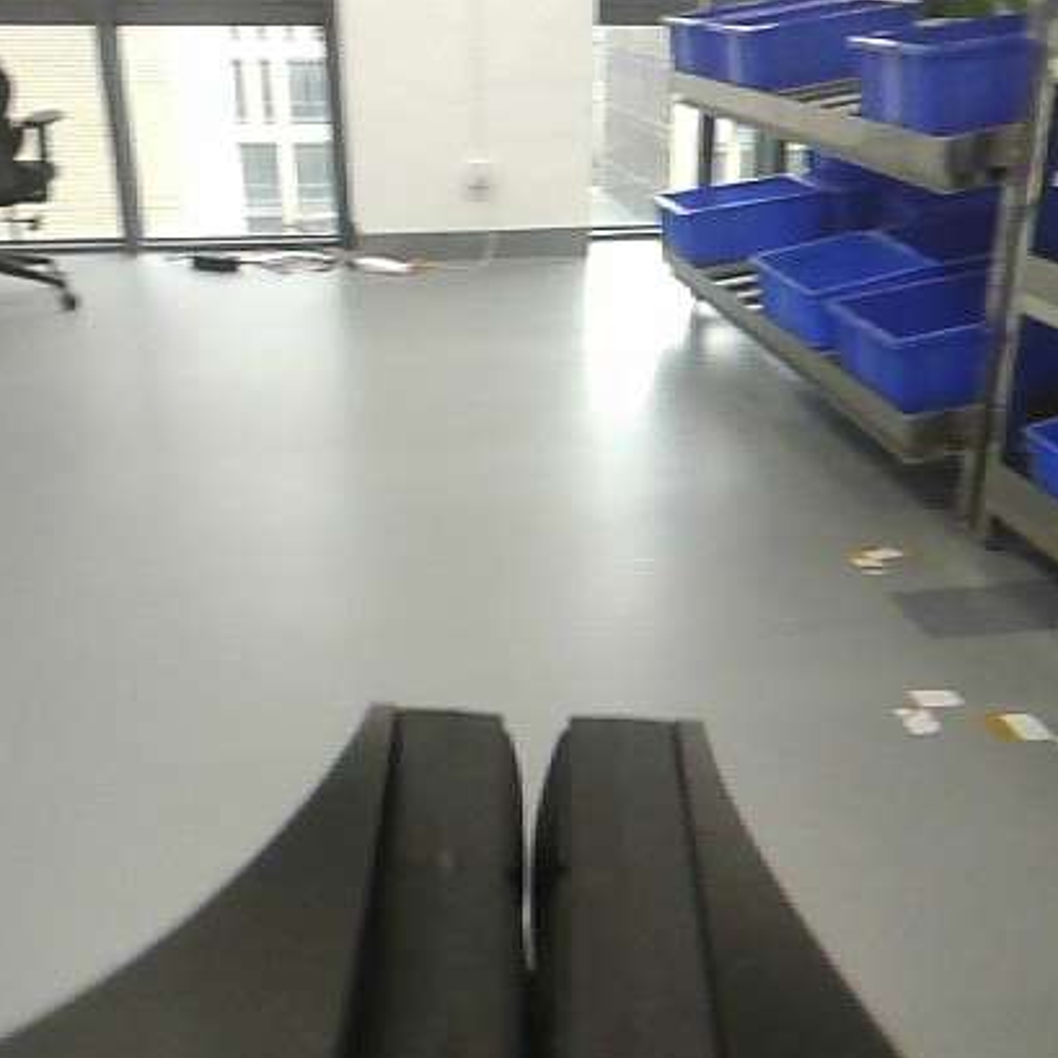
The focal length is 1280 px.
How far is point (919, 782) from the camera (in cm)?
174.6
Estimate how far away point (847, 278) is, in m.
3.210
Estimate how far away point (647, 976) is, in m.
0.084
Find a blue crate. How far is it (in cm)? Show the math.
Position in the image: (836, 254)
Endpoints: (765, 309), (935, 266)
Apparent span = sqrt((935 - 765)**2 + (309 - 266)**2) = 175 px
Physical span ~ 39.8 cm
Distance = focal length * physical span / apparent span = 1280 * 39.8 / 175 = 291.1 cm
